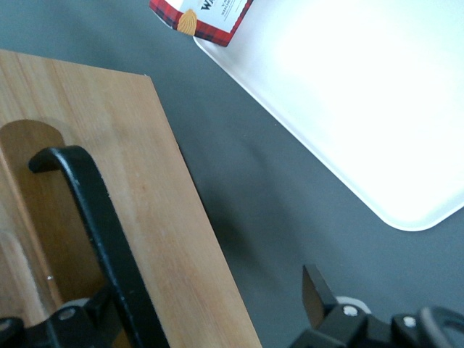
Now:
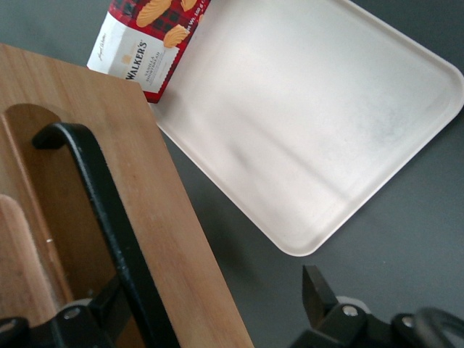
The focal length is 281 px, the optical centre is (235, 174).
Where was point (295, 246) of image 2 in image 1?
[405, 220]
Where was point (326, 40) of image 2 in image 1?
out of view
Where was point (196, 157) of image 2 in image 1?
[275, 113]
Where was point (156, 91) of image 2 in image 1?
[229, 30]
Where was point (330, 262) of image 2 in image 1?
[450, 241]
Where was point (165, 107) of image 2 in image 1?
[237, 51]
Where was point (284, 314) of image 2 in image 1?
[377, 297]
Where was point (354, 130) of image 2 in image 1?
out of view
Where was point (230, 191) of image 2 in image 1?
[318, 154]
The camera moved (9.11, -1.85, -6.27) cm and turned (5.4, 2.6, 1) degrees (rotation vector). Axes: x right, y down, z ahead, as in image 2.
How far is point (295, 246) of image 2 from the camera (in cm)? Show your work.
In image 1: (405, 220)
Lens distortion: small
Without the rotation = (405, 220) rotated by (-5.4, -2.6, -1) degrees = (392, 243)
Parallax in x = 392 − 295 = 97 px
Pixels from centre = 392 − 235 = 157 px
Depth = (focal length × move right − pixels from centre × move ahead) ÷ parallax = (281 × 9.11 − 157 × (-6.27)) ÷ 97 = (2559.91 − (-984.39)) ÷ 97 = 3544.3 ÷ 97 = 36.5 cm
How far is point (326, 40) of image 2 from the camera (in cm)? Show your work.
In image 1: out of view, so can't triangulate
Depth by eye ≈ 31.5 cm
